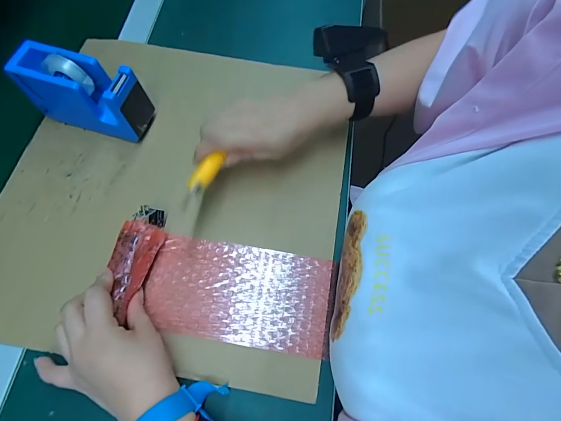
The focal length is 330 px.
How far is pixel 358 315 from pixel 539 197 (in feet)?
0.399

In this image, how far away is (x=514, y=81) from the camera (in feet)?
0.618

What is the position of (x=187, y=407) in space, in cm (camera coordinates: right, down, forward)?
(-7.6, 16.0, 26.6)

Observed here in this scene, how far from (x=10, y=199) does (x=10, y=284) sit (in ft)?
0.331

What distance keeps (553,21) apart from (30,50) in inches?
17.80

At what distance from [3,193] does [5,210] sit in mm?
25

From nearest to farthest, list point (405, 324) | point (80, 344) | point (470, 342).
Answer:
point (470, 342) < point (405, 324) < point (80, 344)

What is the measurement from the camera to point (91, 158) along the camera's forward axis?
391 mm

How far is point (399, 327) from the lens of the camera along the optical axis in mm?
194

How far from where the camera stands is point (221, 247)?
0.352 metres

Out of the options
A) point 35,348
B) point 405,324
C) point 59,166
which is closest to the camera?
point 405,324

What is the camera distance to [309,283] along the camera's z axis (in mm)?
342

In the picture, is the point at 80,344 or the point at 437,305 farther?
the point at 80,344

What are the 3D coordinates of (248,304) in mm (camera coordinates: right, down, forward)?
(-32, 95, 333)

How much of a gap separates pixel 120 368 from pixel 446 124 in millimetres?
310

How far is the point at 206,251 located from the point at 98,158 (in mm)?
179

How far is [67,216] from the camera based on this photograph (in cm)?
36.2

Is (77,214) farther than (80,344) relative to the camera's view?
Yes

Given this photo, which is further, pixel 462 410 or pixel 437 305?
pixel 437 305

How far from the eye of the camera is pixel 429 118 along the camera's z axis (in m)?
0.311

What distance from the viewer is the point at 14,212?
362 mm

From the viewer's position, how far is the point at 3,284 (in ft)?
1.070

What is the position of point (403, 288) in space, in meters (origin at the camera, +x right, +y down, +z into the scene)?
(0.076, 0.048, 0.201)
